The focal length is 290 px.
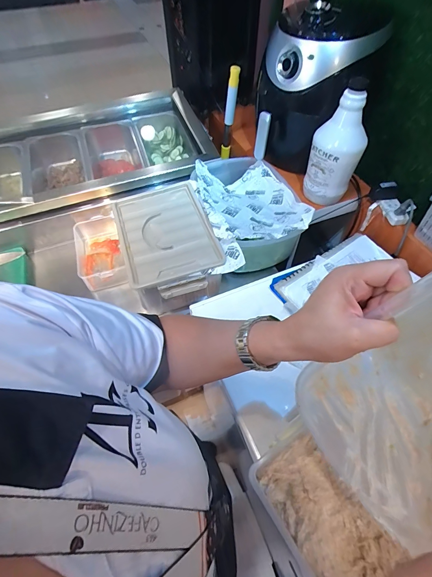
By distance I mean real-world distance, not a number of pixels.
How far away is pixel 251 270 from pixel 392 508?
0.59 meters

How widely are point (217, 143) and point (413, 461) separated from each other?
1235 mm

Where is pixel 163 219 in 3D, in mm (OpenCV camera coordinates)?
(-133, -175, 743)

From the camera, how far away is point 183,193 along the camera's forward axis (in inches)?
31.51

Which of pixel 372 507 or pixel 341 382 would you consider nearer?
pixel 372 507

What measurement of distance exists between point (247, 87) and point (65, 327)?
120.0 centimetres

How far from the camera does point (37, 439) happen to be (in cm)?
17.6

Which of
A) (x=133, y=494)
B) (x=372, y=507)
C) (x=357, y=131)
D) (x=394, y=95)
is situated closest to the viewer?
(x=133, y=494)

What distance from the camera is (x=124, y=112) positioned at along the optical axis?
1003mm

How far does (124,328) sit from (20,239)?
28.56 inches

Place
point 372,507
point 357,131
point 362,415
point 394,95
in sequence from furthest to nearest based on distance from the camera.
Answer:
point 394,95 → point 357,131 → point 362,415 → point 372,507

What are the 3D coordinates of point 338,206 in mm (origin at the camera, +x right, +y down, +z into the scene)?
(338, -227, 812)

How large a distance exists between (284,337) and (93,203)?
0.75 meters

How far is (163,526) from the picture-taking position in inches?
8.40

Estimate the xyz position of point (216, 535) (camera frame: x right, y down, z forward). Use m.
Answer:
(0.001, 0.234, 0.279)

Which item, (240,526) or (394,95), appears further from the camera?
(240,526)

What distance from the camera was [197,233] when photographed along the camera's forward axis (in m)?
0.71

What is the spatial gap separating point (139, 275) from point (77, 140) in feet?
2.04

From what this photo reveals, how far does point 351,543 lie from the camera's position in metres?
0.40

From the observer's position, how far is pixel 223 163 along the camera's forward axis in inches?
36.16

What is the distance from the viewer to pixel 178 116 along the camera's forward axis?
43.55 inches

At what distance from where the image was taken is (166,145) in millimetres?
1085

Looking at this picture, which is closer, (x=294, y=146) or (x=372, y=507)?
(x=372, y=507)
